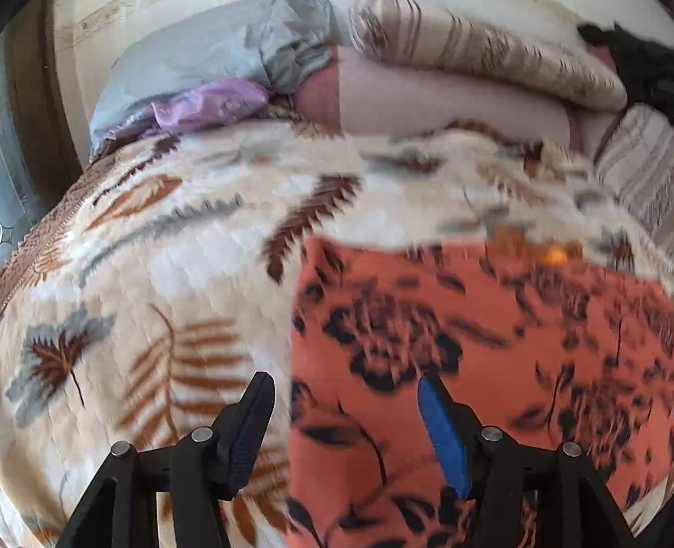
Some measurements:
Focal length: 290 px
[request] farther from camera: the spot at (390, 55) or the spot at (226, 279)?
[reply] The spot at (390, 55).
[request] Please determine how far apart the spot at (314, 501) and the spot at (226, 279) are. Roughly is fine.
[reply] 189 mm.
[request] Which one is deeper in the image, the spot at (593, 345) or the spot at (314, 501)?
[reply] The spot at (593, 345).
